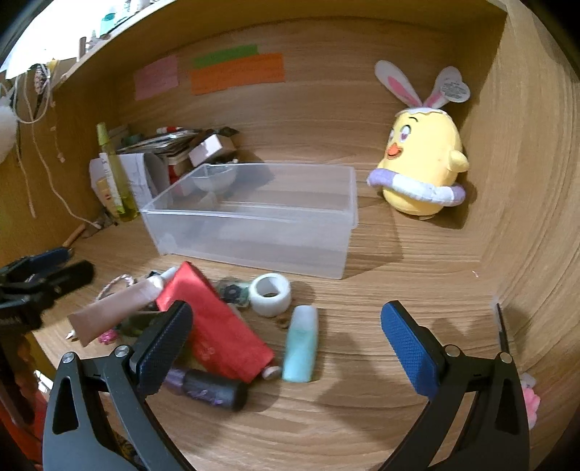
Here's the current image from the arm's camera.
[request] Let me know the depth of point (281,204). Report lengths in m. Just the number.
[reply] 0.373
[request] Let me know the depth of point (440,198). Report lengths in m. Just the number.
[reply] 0.233
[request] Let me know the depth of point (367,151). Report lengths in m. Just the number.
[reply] 0.398
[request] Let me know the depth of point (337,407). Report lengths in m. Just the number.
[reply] 0.130
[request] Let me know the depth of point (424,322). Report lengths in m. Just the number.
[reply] 0.178
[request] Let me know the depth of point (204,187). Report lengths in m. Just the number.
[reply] 0.371
